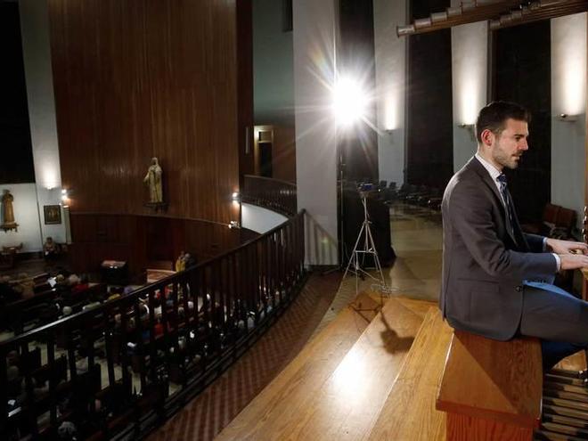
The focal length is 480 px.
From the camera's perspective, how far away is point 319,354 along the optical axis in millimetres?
3774

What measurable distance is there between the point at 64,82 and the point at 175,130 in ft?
17.7

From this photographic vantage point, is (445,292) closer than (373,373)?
Yes

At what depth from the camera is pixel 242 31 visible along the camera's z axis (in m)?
12.9

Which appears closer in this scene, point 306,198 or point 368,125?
point 306,198

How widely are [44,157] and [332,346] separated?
18.6 m

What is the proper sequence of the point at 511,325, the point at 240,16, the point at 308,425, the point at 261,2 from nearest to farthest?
the point at 511,325
the point at 308,425
the point at 240,16
the point at 261,2

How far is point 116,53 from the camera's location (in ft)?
52.0

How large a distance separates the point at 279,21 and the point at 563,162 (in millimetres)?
12316

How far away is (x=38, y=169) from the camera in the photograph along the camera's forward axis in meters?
19.1

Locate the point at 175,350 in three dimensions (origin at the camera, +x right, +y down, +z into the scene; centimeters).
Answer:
(-100, 110, 411)

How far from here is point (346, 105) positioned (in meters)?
7.44

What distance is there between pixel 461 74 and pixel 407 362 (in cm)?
923

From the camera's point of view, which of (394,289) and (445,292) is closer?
(445,292)

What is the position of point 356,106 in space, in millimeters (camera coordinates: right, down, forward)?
(1008, -1821, 7576)

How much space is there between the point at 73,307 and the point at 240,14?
834 centimetres

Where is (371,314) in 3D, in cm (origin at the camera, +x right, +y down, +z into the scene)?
(76, 92, 467)

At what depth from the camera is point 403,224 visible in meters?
11.3

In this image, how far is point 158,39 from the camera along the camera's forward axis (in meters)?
14.8

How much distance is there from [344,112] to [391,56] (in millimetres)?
7583

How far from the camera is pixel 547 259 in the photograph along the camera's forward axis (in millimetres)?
2146

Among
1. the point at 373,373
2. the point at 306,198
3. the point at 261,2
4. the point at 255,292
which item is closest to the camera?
the point at 373,373

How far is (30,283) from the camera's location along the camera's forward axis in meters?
11.9
